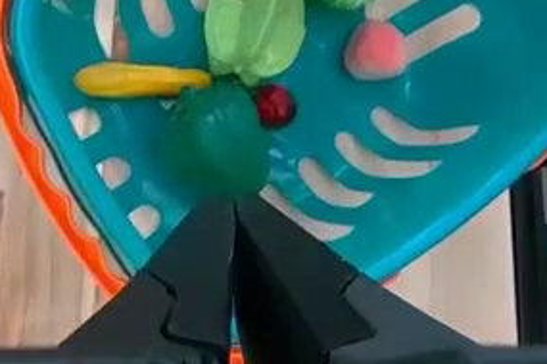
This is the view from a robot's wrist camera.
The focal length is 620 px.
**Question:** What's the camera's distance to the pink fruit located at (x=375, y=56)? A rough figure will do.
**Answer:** 12 in

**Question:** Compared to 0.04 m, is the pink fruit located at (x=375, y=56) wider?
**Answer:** no

